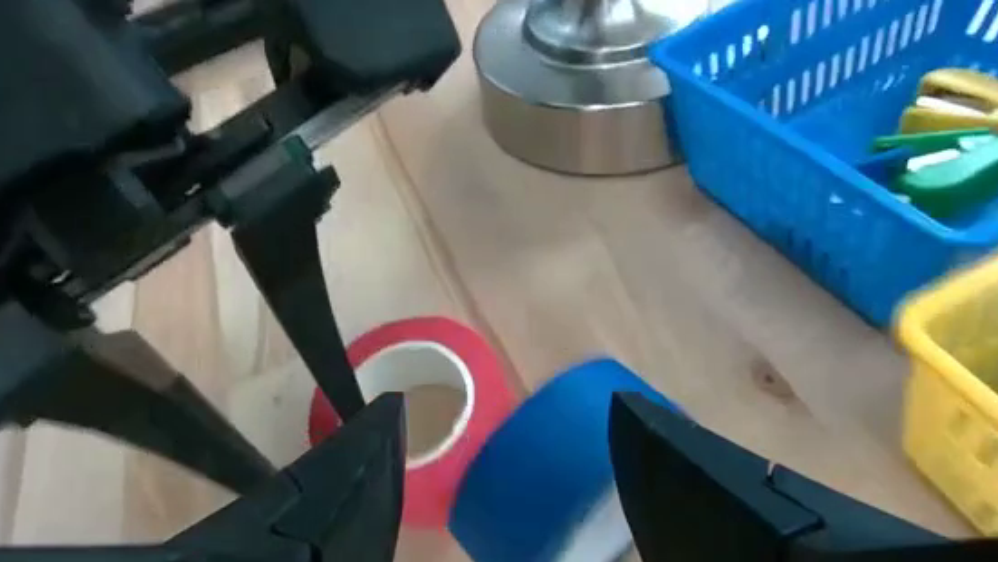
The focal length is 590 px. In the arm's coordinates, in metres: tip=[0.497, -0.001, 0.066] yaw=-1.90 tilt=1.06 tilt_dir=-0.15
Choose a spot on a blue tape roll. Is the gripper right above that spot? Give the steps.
Blue tape roll: pixel (542, 533)
Spot straight below the gripper: (537, 460)
Offset right in the image ~ -0.001 m
Offset up in the image ~ -0.013 m
Image right, in the arm's axes = (cos(yaw), sin(yaw)) = (cos(-1.90), sin(-1.90)) = (-0.323, -0.946)
Image up, in the arm's axes = (-sin(yaw), cos(yaw)) = (0.946, -0.323)
Move = offset right * image right + offset up * image up = -0.001 * (-0.323, -0.946) + (-0.013) * (0.946, -0.323) = (-0.012, 0.005) m
Target = tip + move = (0.497, -0.001) + (-0.012, 0.005) = (0.485, 0.004) m
Length of the move = sqrt((-0.012)**2 + 0.005**2) = 0.013 m
Lined up (within 0.02 m)? 0.013 < 0.02, so yes
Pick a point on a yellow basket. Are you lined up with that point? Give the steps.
Yellow basket: pixel (971, 325)
Spot straight below the gripper: (537, 460)
Offset right in the image ~ 0.095 m
Offset up in the image ~ 0.027 m
Image right, in the arm's axes = (cos(yaw), sin(yaw)) = (cos(-1.90), sin(-1.90)) = (-0.323, -0.946)
Image up, in the arm's axes = (-sin(yaw), cos(yaw)) = (0.946, -0.323)
Move = offset right * image right + offset up * image up = 0.095 * (-0.323, -0.946) + 0.027 * (0.946, -0.323) = (-0.005, -0.099) m
Target = tip + move = (0.497, -0.001) + (-0.005, -0.099) = (0.492, -0.100) m
Length of the move = sqrt((-0.005)**2 + (-0.099)**2) = 0.099 m
Lined up (within 0.02 m)? 0.099 >= 0.02, so no
